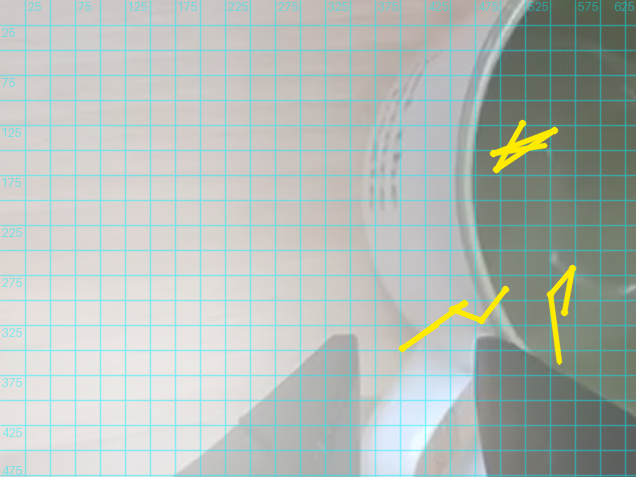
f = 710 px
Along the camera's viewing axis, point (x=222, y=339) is nineteen centimetres out.
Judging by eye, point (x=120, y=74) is nineteen centimetres from the camera.
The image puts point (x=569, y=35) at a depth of seventeen centimetres.
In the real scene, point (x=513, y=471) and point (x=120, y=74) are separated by fourteen centimetres, point to point.
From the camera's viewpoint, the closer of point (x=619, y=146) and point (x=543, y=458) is point (x=543, y=458).
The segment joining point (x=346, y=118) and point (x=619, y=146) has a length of seven centimetres.
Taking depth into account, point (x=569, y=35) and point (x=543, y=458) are twelve centimetres apart.
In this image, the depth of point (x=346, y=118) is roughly nineteen centimetres.
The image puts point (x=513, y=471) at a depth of nine centimetres.
